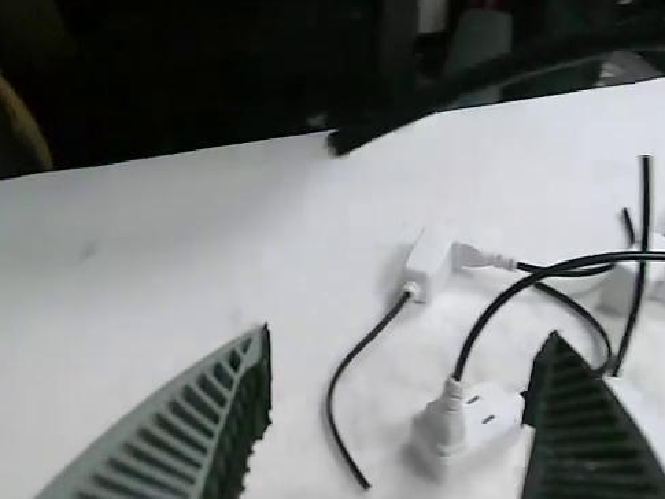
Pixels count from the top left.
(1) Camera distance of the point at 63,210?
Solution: 488 mm
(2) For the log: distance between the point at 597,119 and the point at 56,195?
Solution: 455 mm
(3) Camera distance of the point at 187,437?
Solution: 95 mm
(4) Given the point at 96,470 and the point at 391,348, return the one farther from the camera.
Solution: the point at 391,348
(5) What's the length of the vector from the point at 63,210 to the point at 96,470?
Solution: 445 mm
